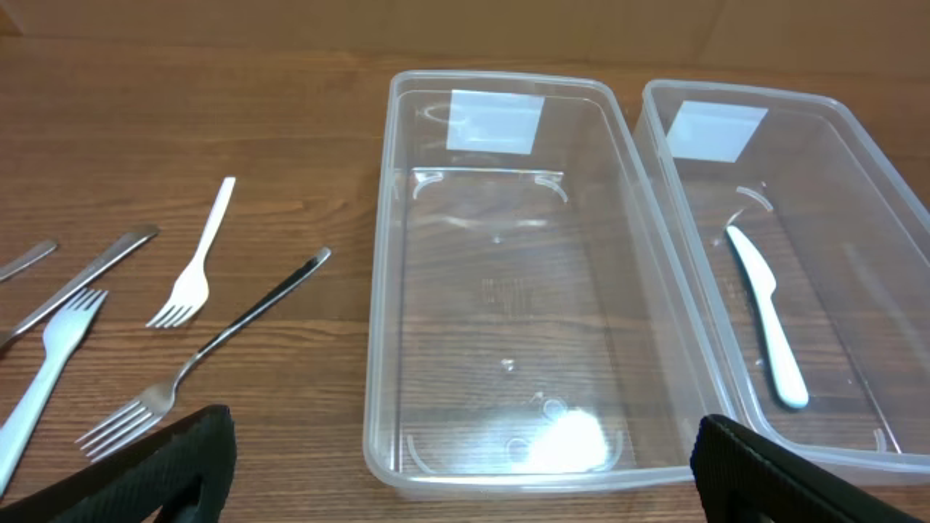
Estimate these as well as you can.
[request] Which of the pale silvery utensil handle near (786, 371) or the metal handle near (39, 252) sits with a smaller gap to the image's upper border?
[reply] the metal handle
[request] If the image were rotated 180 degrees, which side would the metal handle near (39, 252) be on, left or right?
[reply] right
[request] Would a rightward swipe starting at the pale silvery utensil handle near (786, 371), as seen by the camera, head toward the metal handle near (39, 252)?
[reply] no
